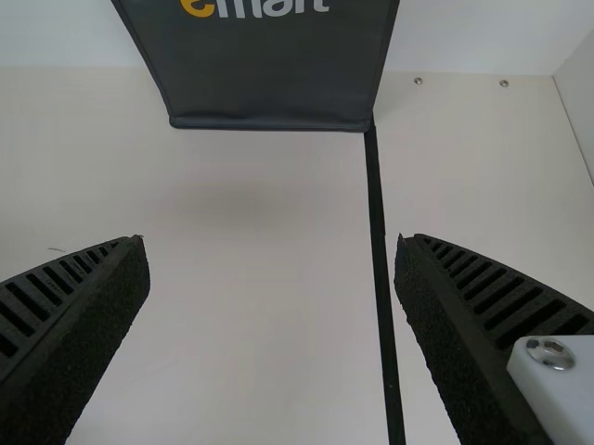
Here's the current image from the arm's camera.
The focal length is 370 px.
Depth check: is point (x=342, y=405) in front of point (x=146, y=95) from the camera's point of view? Yes
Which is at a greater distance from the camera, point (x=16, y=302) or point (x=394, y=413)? Point (x=394, y=413)
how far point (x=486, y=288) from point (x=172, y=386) ~39.4 centimeters
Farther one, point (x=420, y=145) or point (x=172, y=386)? Point (x=420, y=145)
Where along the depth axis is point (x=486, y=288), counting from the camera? ~8.4 centimeters
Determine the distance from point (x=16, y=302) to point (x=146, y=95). ~56.4 centimeters
